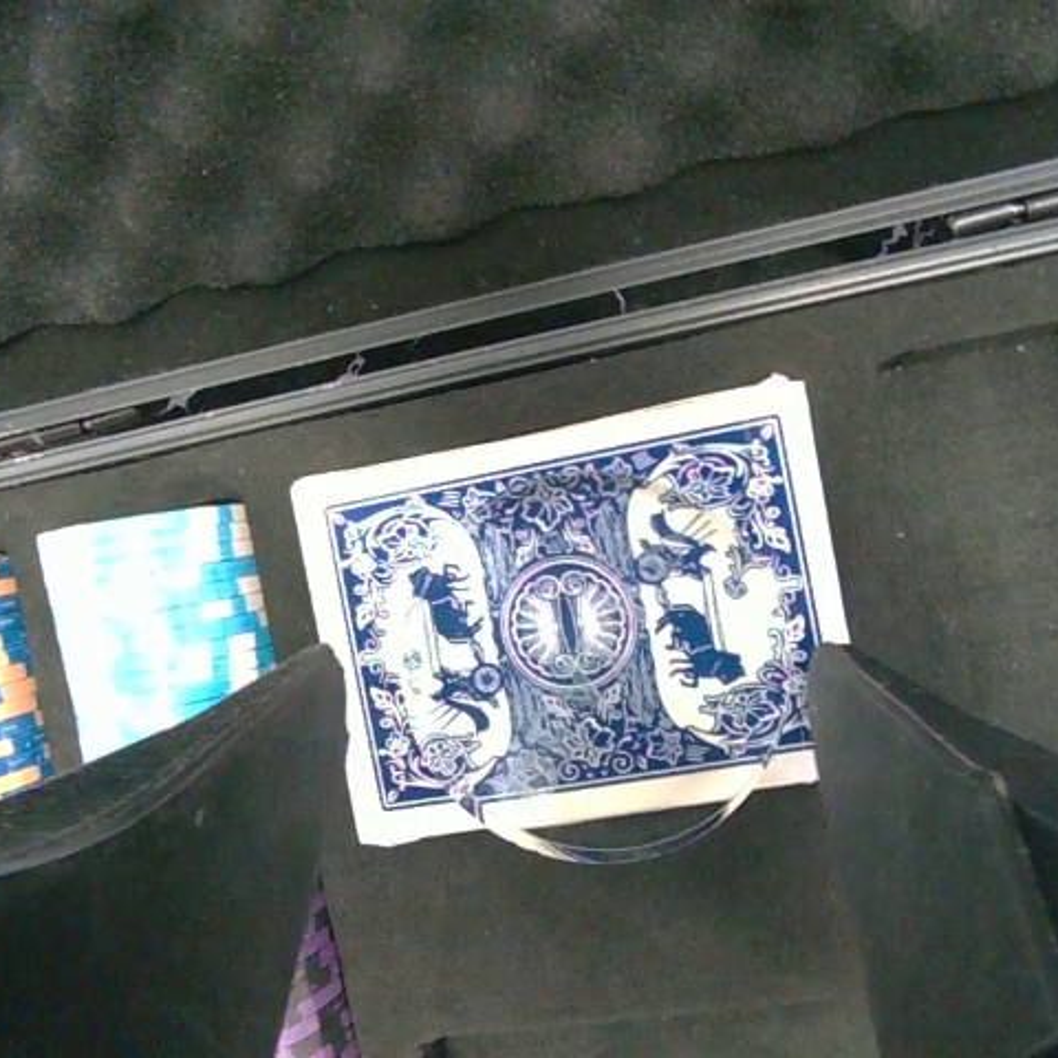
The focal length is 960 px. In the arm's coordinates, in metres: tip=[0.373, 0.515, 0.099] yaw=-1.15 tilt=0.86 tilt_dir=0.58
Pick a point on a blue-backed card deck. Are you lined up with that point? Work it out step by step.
Blue-backed card deck: at (574, 578)
Going straight down, the gripper lands at: (591, 651)
Error right in the picture ≈ -0.002 m
Error up in the picture ≈ 0.012 m
Picture right, in the arm's axes = (cos(yaw), sin(yaw)) = (cos(-1.15), sin(-1.15)) = (0.408, -0.913)
Picture up, in the arm's axes = (-sin(yaw), cos(yaw)) = (0.913, 0.408)
Move = error right × picture right + error up × picture up = -0.002 × (0.408, -0.913) + 0.012 × (0.913, 0.408) = (0.010, 0.007) m
New position = tip + move = (0.373, 0.515) + (0.010, 0.007) = (0.383, 0.522) m
Distance to move = √(0.010² + 0.007²) = 0.012 m
Lined up (within 0.02 m)? 0.012 < 0.02, so yes
